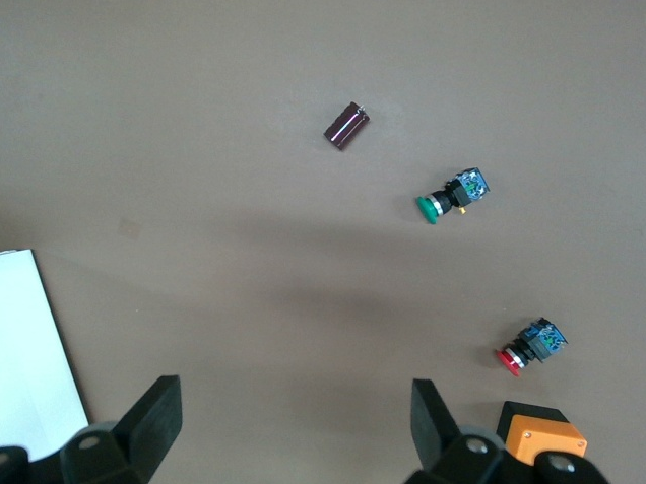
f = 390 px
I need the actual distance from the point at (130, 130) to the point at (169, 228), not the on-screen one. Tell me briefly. Estimated: 13.5 centimeters.
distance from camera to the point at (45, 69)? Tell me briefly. 50.2 centimeters from the camera.
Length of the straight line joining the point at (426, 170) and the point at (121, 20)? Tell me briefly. Estimated: 41.9 centimeters.
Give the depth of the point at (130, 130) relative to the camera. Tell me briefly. Around 50.7 centimeters.
